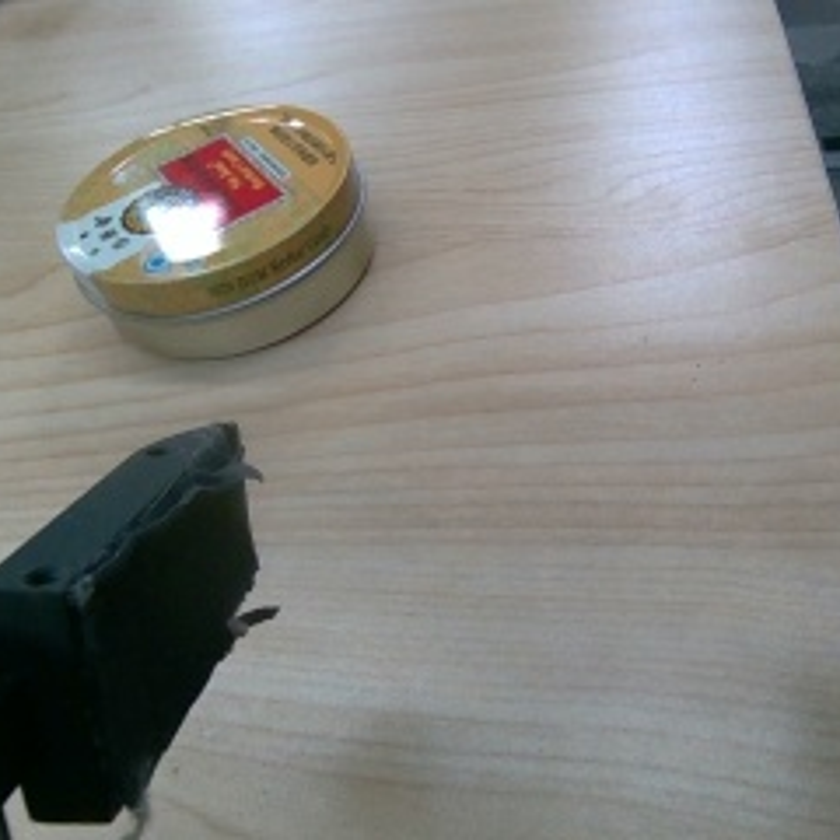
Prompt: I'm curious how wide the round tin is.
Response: about 6.4 centimeters

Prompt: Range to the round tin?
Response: about 16.1 centimeters

